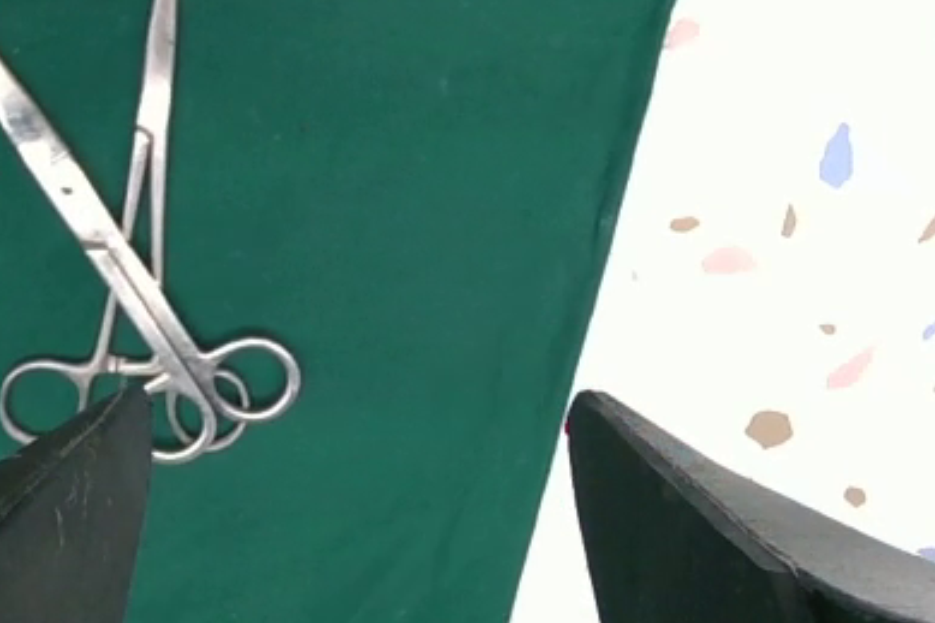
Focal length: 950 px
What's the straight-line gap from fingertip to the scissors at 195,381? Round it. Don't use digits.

thirteen centimetres

